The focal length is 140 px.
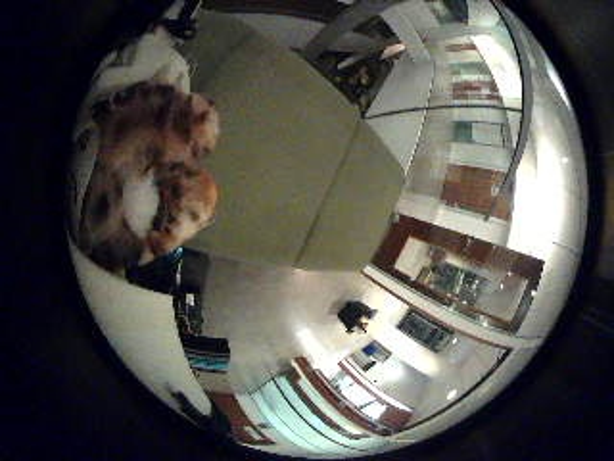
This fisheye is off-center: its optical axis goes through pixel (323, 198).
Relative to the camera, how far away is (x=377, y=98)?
131.27 inches

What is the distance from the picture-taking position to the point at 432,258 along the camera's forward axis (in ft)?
4.46

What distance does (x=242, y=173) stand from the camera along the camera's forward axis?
1.247 ft

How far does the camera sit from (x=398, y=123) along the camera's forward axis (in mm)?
2454

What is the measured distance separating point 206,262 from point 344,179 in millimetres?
680

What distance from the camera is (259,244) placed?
45.4 cm

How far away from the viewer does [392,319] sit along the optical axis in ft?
10.54

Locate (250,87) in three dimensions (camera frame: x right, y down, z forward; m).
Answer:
(-0.224, -0.324, 0.332)

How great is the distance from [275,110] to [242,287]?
118.4cm

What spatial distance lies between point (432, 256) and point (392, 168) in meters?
1.34

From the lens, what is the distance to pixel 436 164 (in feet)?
5.62

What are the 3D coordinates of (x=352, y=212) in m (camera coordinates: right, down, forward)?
(0.125, 0.076, 0.678)

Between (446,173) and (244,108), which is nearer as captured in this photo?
(244,108)

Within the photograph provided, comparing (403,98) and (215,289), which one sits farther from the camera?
(403,98)

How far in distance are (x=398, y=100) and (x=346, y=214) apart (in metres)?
3.45

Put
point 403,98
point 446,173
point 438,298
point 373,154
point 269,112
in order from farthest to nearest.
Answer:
point 403,98, point 446,173, point 438,298, point 373,154, point 269,112

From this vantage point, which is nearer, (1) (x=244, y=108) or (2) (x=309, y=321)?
(1) (x=244, y=108)

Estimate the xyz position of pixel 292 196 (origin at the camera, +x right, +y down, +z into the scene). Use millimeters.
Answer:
(-114, 2, 489)

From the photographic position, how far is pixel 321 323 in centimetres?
150.5

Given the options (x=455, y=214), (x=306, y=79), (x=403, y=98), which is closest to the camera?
(x=306, y=79)

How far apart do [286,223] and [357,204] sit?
0.36 meters

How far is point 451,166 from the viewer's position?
1.55 m

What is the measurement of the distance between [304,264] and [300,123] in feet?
1.81
